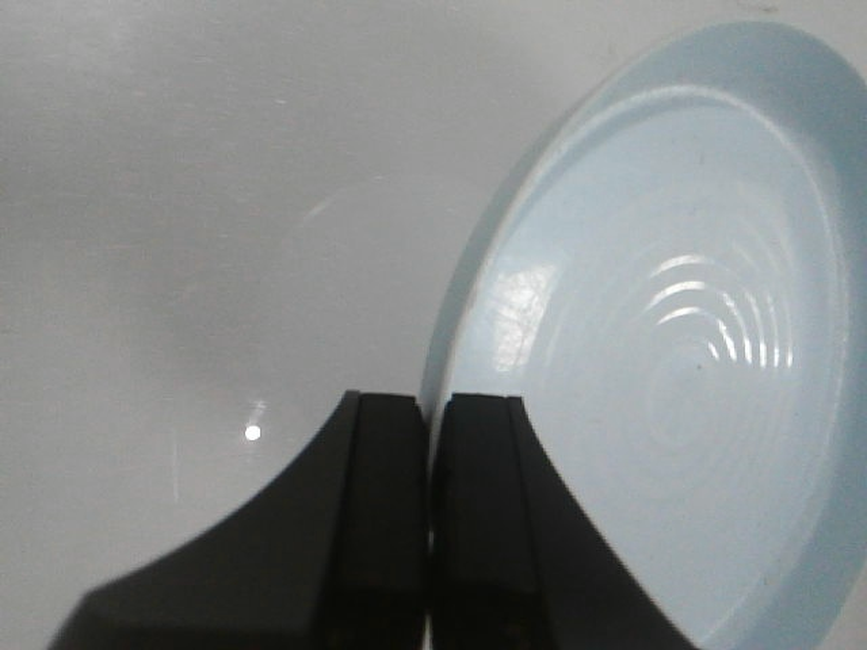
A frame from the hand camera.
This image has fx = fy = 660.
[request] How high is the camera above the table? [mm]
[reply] 248 mm
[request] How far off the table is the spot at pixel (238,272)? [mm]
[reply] 0 mm
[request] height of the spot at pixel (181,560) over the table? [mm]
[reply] 174 mm
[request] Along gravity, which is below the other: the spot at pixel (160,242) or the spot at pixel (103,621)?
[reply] The spot at pixel (160,242)
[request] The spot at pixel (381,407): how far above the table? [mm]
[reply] 144 mm
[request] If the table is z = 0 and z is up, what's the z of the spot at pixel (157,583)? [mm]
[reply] 178 mm
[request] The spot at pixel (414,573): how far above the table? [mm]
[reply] 180 mm
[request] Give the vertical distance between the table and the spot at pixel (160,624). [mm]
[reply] 185 mm
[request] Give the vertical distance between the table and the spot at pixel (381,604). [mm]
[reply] 181 mm
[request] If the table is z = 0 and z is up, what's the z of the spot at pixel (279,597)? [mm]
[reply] 183 mm
